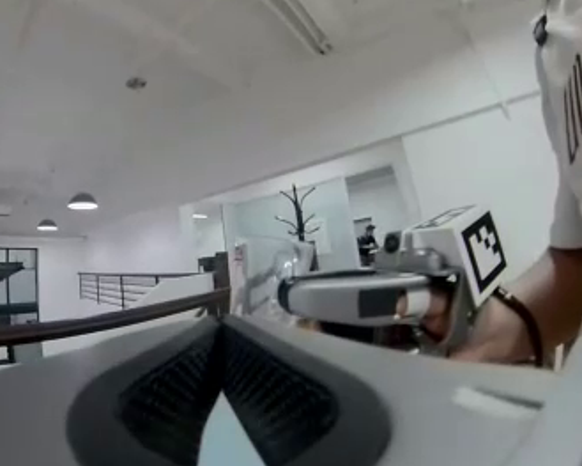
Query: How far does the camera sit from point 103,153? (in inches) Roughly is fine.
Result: 156 inches
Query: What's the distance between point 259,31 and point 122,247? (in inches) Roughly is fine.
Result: 190 inches
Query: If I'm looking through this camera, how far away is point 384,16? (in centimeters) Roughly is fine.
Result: 250 centimeters
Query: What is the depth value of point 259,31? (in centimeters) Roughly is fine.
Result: 242 centimeters
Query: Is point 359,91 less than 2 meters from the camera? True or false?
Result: false
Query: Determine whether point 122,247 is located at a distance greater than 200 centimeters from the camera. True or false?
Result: true
